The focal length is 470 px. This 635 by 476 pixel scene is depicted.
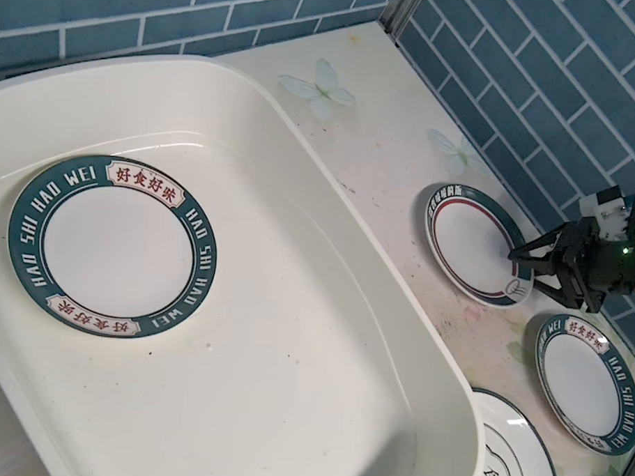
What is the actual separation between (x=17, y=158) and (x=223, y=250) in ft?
0.637

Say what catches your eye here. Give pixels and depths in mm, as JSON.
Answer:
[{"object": "cream plastic bin", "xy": [246, 457], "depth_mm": 380}]

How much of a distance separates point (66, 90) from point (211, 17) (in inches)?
10.18

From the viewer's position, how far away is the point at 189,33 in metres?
0.614

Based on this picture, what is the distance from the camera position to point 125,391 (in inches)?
14.38

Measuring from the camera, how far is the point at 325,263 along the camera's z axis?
0.495 m

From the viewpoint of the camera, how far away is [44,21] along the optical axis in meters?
0.474

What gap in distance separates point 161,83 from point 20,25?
0.136 m

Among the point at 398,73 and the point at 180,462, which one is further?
the point at 398,73

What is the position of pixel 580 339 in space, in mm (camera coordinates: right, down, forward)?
(374, 142, 688)

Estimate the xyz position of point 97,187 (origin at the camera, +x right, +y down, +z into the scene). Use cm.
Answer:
(-20.6, -4.0, 43.6)

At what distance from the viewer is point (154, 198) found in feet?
1.490

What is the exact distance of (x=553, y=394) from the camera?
1.993ft

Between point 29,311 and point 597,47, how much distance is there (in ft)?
2.529

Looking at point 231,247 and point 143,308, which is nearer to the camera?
point 143,308

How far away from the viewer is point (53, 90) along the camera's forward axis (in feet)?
1.321

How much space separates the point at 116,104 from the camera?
45.1 centimetres

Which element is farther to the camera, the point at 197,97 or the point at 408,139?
the point at 408,139
